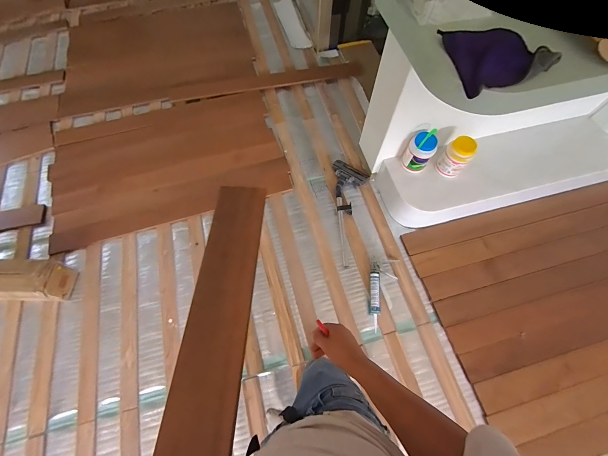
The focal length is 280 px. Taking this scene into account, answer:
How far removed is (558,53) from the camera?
2.360ft

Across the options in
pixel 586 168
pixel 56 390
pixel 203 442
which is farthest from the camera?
pixel 586 168

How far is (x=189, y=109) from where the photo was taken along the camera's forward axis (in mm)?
1898

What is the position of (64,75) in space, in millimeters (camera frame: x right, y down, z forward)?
(-1689, -1076, 1957)

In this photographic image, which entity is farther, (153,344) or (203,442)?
(153,344)

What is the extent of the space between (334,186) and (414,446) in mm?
1399

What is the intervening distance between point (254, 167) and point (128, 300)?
3.335ft

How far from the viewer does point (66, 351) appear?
135.9cm

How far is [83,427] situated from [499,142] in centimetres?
263.1

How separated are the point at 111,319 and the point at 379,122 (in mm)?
1682

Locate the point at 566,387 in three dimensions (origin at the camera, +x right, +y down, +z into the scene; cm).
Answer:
(118.6, 72.0, 124.6)

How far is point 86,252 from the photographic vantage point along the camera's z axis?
5.064 ft

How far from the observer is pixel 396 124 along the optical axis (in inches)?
51.02

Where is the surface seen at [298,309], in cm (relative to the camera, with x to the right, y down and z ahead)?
(-2.7, 42.6, 144.9)

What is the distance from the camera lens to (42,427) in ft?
3.94

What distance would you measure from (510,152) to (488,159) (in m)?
0.12

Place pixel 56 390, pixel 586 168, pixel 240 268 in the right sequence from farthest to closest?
pixel 586 168
pixel 56 390
pixel 240 268

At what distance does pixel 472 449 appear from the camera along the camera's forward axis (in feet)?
0.88

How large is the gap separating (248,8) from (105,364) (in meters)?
2.63

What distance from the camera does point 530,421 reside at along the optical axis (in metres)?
1.22

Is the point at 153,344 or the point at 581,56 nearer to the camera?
the point at 581,56

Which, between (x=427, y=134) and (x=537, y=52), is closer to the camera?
(x=537, y=52)

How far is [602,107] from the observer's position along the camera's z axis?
1486 millimetres
